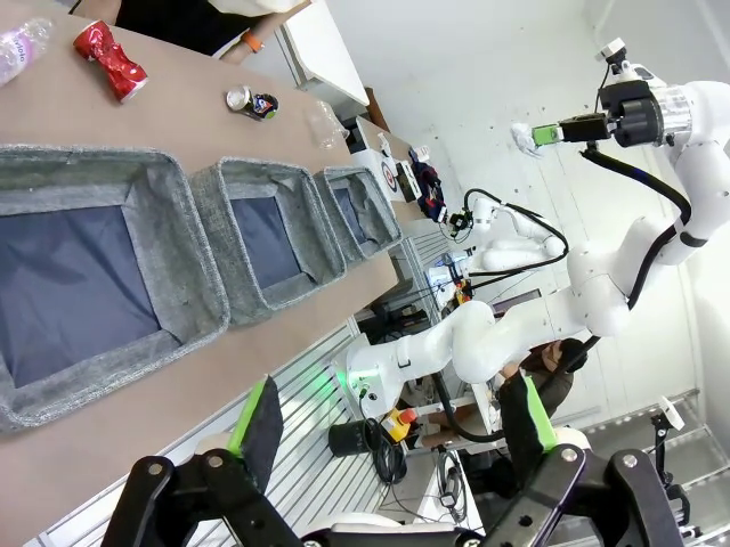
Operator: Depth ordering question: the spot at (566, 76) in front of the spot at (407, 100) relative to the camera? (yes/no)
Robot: Yes.
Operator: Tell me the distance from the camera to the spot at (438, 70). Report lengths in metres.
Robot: 3.39 m or so.
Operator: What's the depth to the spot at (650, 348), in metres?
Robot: It's about 3.10 m away.
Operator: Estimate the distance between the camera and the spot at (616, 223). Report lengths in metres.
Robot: It's about 3.06 m away.
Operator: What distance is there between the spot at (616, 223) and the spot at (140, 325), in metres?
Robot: 3.59 m or so.
